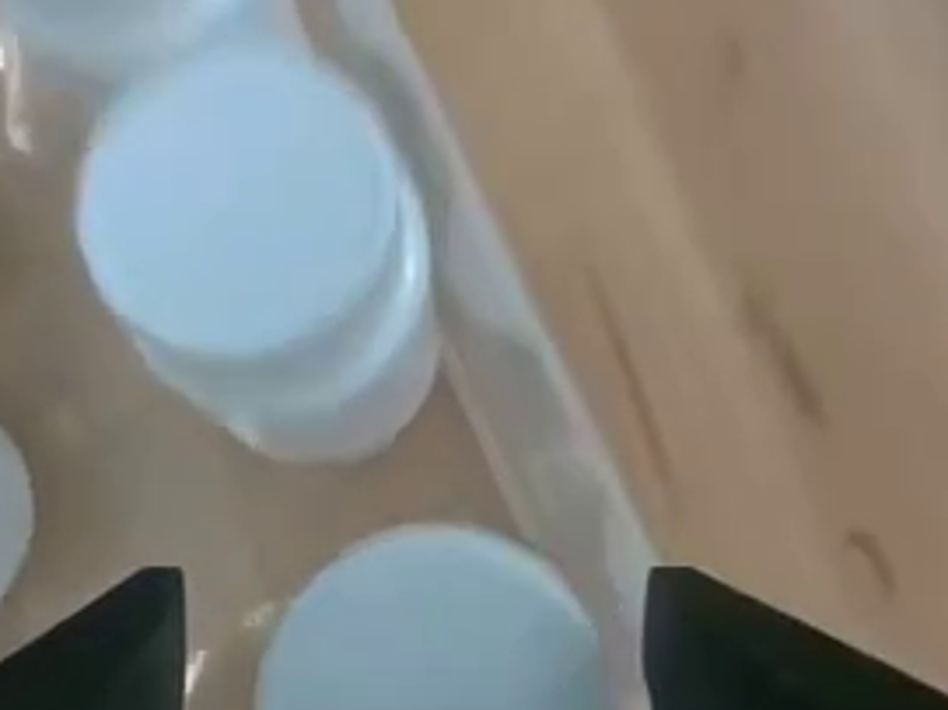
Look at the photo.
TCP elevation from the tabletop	7.7 cm.
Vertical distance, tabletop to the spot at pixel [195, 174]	7.3 cm.
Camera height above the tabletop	18.8 cm.
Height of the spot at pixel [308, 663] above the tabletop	7.3 cm.
